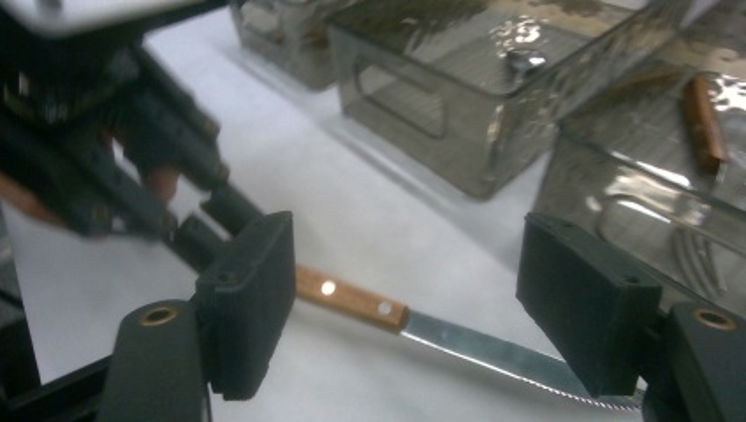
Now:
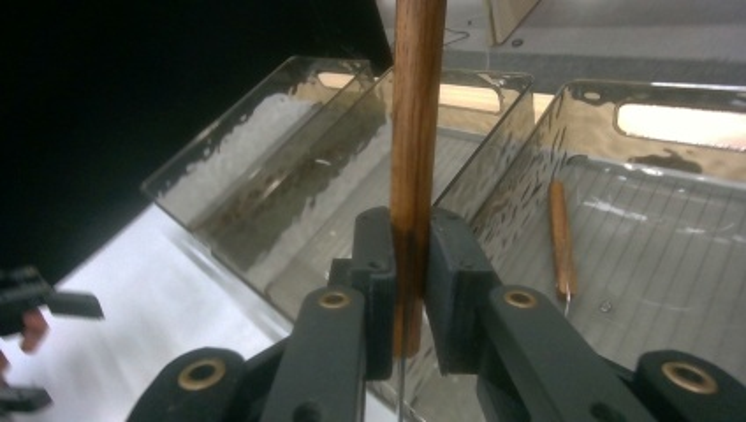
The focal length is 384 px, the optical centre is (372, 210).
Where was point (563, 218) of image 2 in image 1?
[711, 103]
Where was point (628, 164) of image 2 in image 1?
out of view
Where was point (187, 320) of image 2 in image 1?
[238, 118]
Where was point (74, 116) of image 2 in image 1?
out of view
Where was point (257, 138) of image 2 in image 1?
out of view
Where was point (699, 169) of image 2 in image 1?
out of view
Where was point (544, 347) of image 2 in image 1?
on the gripper
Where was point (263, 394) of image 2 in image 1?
on the gripper
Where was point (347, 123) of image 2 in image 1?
out of view
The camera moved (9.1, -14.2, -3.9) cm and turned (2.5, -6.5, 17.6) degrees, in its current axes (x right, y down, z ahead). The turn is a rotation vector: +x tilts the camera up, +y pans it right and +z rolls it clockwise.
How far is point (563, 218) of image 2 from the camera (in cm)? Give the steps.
Same point in image 1: (711, 103)
Lens distortion: small
Without the rotation = (711, 103) rotated by (-2.5, 6.5, -17.6) degrees = (737, -3)
Parallax in y = -3 − 218 = -221 px
Pixels from centre = -3 − 210 = -213 px
Depth = (focal length × move down − pixels from centre × move ahead) / parallax = (384 × (-14.2) − (-213) × (-3.9)) / (-221) = (-5452.8 − 830.7) / (-221) = -6283.5 / (-221) = 28.4 cm
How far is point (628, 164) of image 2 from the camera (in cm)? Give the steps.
Same point in image 1: out of view, so can't triangulate
Estimated depth ≈ 30.6 cm
